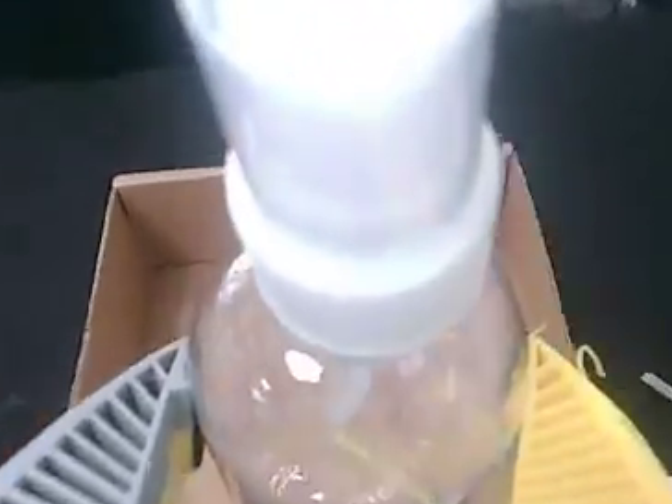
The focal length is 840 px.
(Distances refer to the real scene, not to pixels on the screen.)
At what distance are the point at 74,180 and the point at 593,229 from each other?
247 mm

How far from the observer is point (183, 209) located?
13.19 inches

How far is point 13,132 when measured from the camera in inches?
17.49

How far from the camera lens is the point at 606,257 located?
0.356 metres

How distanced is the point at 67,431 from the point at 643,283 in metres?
0.289

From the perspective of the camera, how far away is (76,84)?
46.6 centimetres

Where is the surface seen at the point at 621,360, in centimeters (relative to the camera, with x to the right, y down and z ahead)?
(10.8, 4.1, 32.5)

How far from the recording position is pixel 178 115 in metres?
0.440

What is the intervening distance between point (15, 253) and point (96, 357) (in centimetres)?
12.7

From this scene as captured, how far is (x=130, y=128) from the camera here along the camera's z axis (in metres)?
0.437

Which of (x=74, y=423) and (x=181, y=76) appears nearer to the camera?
(x=74, y=423)

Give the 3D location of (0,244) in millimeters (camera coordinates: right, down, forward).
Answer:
(-158, -3, 392)

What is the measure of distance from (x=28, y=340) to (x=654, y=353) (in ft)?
0.831

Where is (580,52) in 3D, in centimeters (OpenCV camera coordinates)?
(12.7, -10.4, 44.2)

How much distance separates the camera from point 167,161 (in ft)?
1.372

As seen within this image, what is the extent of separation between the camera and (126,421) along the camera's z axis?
10.8 centimetres

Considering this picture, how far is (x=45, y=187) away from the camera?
1.358ft

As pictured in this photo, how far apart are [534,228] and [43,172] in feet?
0.834

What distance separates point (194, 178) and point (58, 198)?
0.384ft
